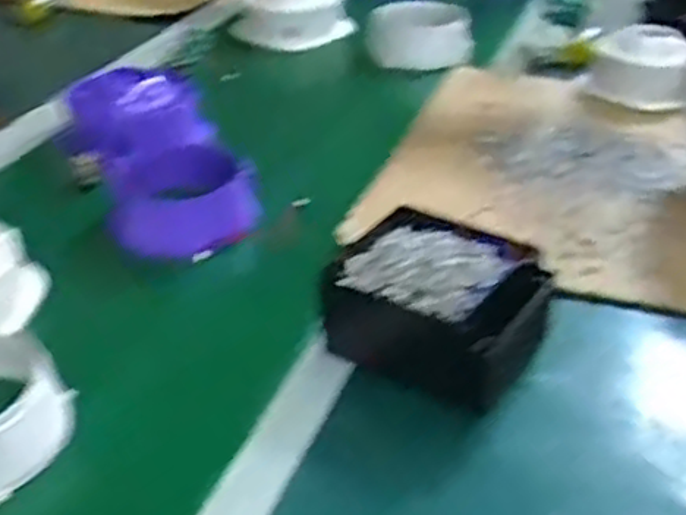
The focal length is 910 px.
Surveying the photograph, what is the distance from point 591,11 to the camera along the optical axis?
137.1 centimetres

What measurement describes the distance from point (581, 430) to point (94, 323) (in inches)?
17.68

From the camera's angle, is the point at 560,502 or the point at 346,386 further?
the point at 346,386

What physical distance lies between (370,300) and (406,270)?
36mm

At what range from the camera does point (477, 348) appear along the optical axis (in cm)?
58.9

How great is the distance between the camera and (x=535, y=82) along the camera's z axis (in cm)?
117.8

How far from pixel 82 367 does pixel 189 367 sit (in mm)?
93

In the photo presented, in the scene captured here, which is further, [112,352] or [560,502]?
[112,352]

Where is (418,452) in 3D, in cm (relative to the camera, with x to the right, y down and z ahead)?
(4.8, 12.4, 57.0)

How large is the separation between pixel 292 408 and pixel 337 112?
703 millimetres

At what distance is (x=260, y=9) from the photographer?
1.27 m

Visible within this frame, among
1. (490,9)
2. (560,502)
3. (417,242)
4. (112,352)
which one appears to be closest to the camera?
(560,502)

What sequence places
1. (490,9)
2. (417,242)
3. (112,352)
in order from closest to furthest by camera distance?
1. (417,242)
2. (112,352)
3. (490,9)

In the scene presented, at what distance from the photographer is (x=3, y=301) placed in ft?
2.37

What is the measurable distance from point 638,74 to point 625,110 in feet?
0.18

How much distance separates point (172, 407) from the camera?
844mm

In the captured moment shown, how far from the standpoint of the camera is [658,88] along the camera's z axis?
0.99m

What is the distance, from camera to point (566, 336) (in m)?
0.66

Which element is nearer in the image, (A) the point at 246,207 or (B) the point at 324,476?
(B) the point at 324,476

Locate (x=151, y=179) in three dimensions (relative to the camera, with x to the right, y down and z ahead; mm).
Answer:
(-167, -68, 834)

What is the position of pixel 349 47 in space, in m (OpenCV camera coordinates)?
(0.012, -0.280, 1.243)

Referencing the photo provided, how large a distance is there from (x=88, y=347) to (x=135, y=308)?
0.05 metres

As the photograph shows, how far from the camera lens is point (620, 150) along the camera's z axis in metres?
0.96
